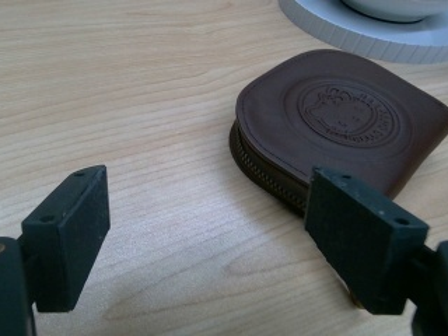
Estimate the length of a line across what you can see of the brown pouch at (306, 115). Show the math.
Actual span ≈ 8.4 cm
Edge pixels: (253, 81), (406, 180)
Span in the image = √((406 - 253)² + (180 - 81)²) = 182 px
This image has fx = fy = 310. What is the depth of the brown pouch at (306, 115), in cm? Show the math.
Depth = focal length · actual span / span in the image = 310 · 8.4 / 182 = 14.3 cm
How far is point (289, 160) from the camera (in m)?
0.132
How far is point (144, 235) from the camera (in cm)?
13.2
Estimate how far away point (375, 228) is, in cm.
7.0
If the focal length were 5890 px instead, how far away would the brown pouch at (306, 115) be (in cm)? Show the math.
Depth = focal length · actual span / span in the image = 5890 · 8.4 / 182 = 271.8 cm
